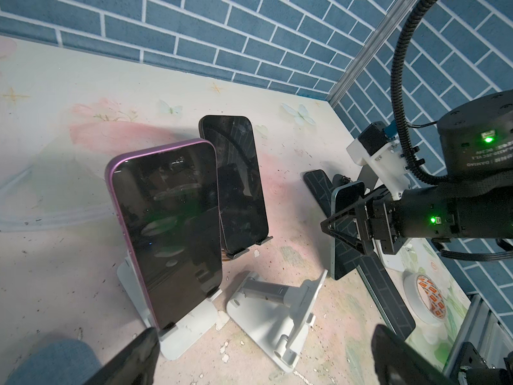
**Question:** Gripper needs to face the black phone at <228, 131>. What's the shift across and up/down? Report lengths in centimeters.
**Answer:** 3.8 to the left, 5.2 up

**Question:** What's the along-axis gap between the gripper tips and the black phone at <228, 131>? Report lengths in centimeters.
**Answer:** 20.0

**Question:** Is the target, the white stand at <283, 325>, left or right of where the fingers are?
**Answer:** right

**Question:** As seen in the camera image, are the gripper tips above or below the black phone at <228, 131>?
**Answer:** below

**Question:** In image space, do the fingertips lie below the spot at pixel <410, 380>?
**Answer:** no

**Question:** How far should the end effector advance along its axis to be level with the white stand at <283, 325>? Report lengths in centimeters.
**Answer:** 12.8

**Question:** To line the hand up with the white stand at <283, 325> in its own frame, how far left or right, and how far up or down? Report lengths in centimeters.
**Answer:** 2.9 to the right, 16.5 down

